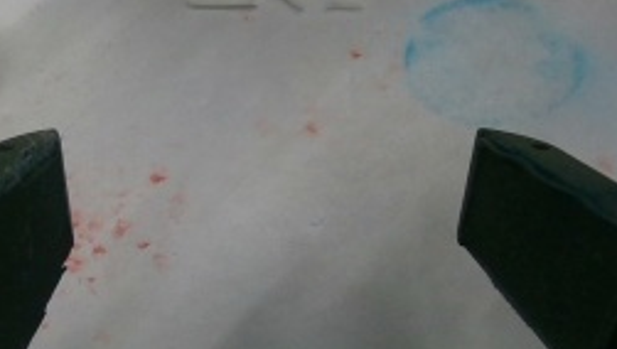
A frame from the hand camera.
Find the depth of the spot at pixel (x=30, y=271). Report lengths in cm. 8.1cm
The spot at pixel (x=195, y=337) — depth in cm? 12.3cm
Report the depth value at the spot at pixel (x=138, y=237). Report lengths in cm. 14.0cm
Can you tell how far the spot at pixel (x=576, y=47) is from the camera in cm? 15.5cm
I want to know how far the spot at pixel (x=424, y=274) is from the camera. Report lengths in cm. 12.5cm
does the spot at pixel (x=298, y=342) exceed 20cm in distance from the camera no
